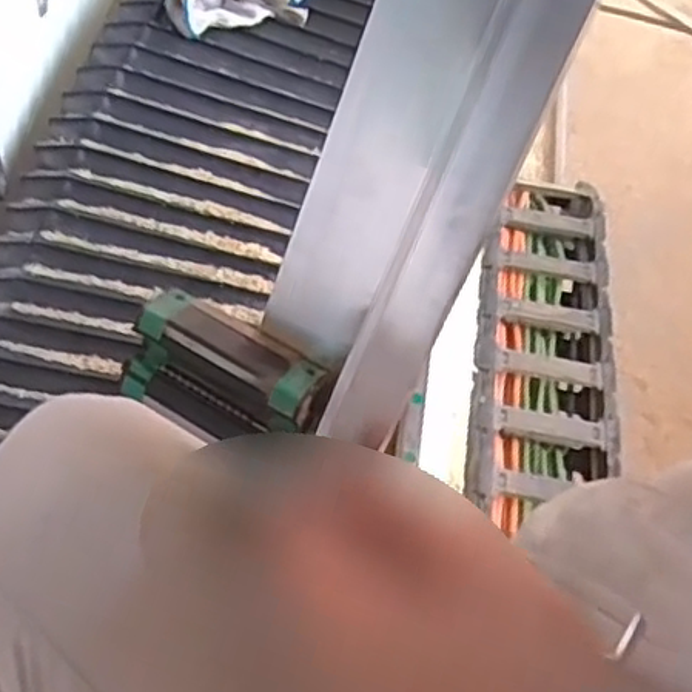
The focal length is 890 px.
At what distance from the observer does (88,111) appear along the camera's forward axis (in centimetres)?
90.3

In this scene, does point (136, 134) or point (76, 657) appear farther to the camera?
point (136, 134)

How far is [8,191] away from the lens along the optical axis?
2.824 feet

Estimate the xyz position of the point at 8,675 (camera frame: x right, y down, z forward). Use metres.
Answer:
(-0.141, 0.137, 0.369)

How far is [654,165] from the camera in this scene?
1886mm

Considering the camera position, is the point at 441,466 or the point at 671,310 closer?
the point at 441,466

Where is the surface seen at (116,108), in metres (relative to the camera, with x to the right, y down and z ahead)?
(-0.242, -0.250, 0.906)

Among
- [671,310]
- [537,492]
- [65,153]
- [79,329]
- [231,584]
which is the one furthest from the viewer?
[671,310]

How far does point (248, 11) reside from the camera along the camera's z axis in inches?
38.27

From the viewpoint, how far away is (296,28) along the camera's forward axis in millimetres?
989

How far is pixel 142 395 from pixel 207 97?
25.72 inches

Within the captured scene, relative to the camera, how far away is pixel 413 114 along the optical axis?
0.739 metres

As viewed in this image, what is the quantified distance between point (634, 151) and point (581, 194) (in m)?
0.684

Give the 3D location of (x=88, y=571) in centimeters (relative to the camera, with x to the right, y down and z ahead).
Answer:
(-10.2, 8.9, 35.2)

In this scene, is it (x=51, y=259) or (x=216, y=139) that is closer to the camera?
(x=51, y=259)

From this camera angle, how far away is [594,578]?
0.363 meters

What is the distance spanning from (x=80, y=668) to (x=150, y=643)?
3.0cm

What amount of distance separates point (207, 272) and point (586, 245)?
58.3cm

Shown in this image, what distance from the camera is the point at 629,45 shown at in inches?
76.21

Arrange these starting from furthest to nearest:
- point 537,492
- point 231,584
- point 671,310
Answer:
point 671,310 > point 537,492 > point 231,584

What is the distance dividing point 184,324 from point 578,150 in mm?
1687

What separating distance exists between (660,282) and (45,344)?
1.419 meters

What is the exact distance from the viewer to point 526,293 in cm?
114.1
